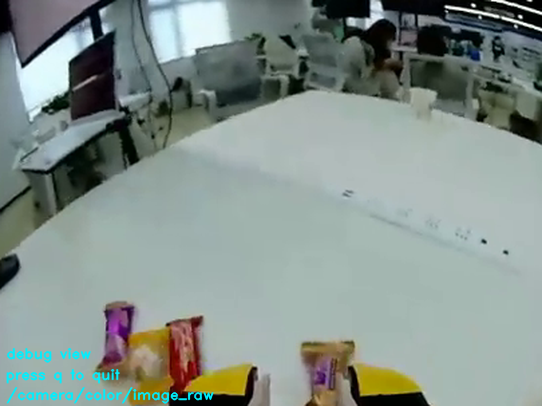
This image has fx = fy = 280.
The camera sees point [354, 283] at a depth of 260 millimetres.
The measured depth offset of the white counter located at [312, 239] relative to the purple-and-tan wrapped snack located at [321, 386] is 164 millimetres.
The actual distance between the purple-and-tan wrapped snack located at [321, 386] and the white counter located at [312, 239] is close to 184 millimetres.
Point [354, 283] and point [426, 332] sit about 86 millimetres from each other.
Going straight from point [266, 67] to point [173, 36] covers 2268 millimetres.
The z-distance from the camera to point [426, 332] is 198 millimetres.
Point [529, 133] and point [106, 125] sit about 3491 millimetres from each other.
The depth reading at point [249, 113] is 825 millimetres.
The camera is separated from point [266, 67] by 3183 millimetres.
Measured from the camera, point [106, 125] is 612 millimetres away.
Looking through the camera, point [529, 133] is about 2036 millimetres away.
